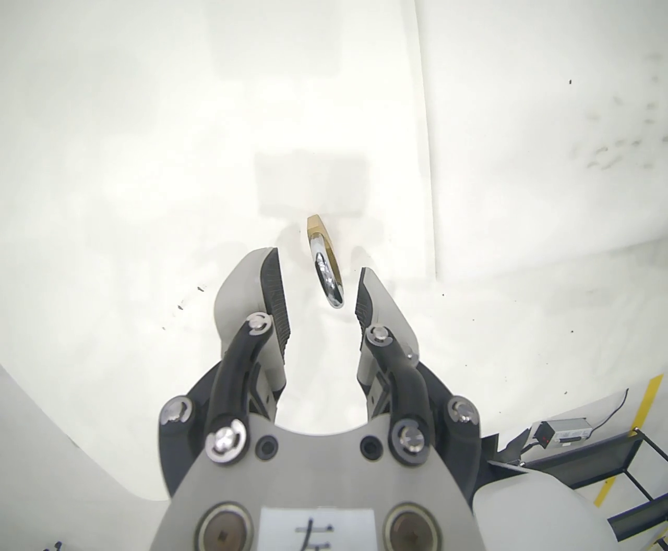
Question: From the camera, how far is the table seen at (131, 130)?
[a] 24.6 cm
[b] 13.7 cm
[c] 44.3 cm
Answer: [b] 13.7 cm

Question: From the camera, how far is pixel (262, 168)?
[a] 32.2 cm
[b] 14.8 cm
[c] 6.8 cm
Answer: [b] 14.8 cm

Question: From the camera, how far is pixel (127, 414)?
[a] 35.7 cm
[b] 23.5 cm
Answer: [b] 23.5 cm

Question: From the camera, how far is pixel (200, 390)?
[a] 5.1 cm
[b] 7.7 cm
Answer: [b] 7.7 cm

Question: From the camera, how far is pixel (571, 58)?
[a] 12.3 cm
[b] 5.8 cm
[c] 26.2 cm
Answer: [a] 12.3 cm

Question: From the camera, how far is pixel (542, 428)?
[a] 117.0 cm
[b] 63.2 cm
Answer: [a] 117.0 cm

